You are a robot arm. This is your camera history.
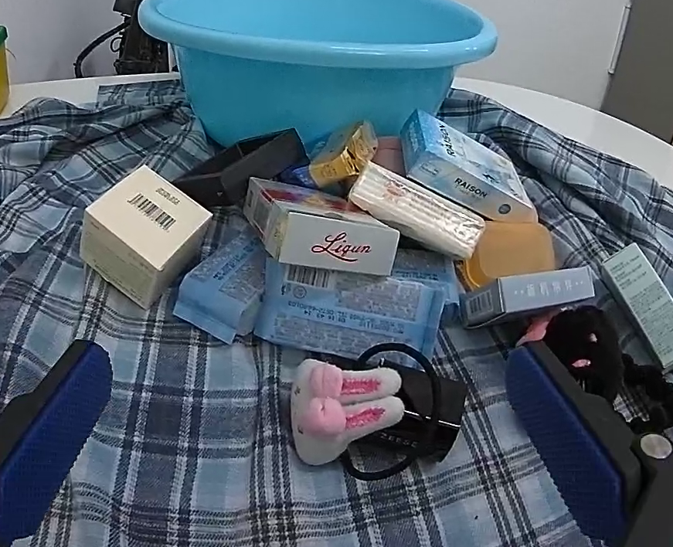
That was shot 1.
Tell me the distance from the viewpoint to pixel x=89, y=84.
47.0cm
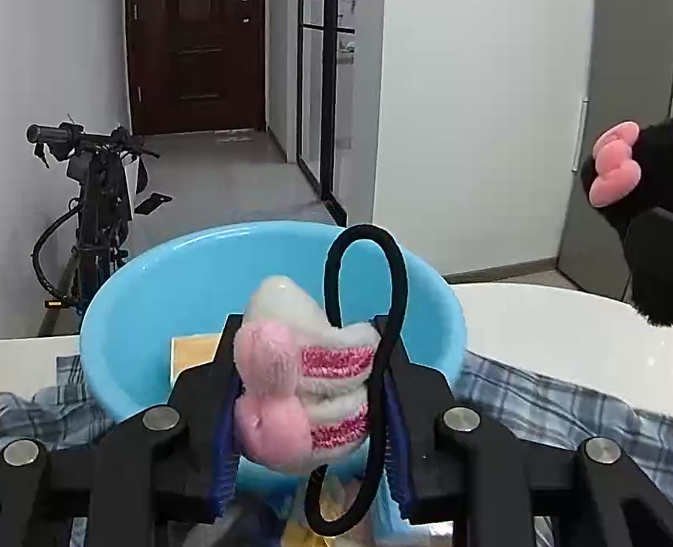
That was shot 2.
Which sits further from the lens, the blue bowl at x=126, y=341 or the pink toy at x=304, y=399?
the blue bowl
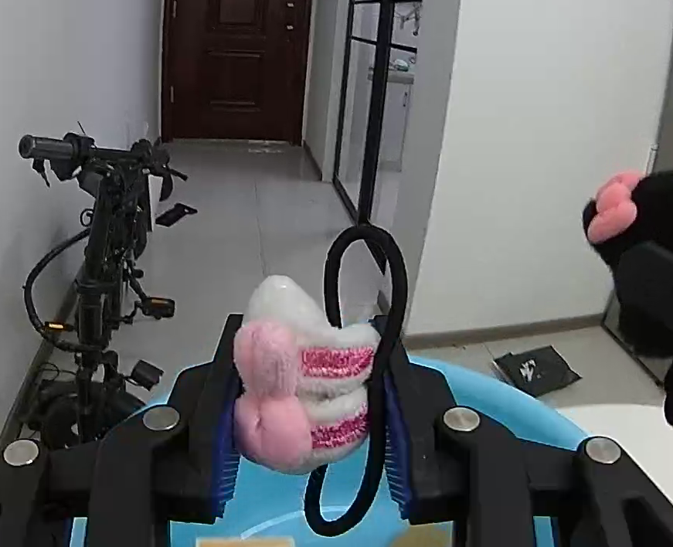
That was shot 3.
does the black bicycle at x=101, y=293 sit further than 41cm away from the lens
yep
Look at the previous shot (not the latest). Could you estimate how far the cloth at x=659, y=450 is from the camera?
35.6cm
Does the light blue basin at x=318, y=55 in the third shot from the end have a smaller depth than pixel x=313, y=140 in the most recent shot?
yep
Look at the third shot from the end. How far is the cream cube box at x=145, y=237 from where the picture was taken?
22.2cm
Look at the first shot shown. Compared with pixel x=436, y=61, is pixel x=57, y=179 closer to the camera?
nope
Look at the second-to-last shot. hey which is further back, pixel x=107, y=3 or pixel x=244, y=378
pixel x=107, y=3
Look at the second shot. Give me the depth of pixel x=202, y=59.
361.7cm
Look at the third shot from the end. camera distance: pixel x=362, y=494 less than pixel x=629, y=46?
yep
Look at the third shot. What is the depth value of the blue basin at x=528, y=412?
28.0cm
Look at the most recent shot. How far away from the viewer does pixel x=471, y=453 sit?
7.6cm
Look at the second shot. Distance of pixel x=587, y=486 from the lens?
6.5cm
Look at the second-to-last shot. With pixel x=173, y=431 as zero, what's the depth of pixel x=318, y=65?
248.7cm
